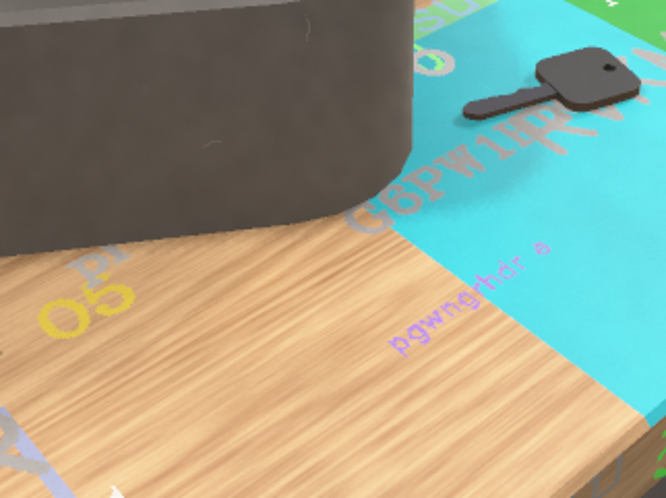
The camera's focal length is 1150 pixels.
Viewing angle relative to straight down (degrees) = 48
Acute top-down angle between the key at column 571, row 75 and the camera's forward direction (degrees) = 69
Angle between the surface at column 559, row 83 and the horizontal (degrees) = 3
